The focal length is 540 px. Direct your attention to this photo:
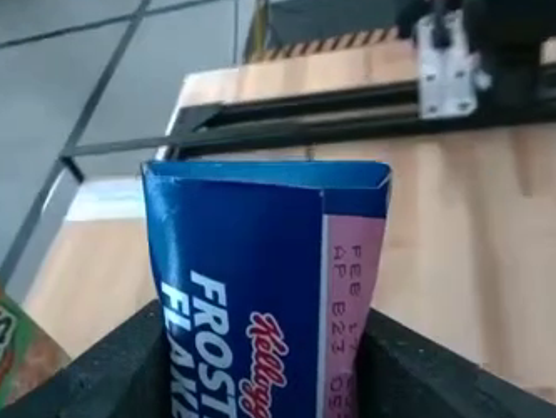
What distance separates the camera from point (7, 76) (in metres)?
2.86

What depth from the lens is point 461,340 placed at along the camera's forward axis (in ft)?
1.44

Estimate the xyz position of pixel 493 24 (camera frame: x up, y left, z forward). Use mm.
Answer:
(159, -183, 499)

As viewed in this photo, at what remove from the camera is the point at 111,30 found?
113.83 inches

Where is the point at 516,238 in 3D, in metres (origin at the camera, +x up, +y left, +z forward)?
(-0.026, -0.201, 0.491)

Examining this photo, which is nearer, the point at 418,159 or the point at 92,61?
the point at 418,159

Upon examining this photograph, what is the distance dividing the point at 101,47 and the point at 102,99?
1.639ft

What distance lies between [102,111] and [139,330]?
2.47 meters

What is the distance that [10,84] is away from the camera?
2.77m

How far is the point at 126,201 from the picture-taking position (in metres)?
0.42

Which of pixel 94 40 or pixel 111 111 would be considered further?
pixel 94 40

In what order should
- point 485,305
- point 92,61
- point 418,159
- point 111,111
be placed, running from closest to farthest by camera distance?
point 485,305
point 418,159
point 111,111
point 92,61

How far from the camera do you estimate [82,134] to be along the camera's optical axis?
7.543 ft

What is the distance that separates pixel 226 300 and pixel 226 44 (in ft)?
8.41

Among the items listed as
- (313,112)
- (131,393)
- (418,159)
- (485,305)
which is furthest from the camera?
(313,112)

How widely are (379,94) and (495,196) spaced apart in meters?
0.18

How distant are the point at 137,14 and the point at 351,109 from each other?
103.95 inches

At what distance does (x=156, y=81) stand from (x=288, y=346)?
2.51 metres

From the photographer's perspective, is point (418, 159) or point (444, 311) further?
point (418, 159)

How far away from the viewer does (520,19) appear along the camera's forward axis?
19.40 inches

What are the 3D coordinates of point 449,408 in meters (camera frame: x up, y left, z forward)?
(-0.024, -0.020, 0.066)

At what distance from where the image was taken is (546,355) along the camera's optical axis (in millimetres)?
418

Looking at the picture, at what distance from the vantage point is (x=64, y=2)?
3313 mm
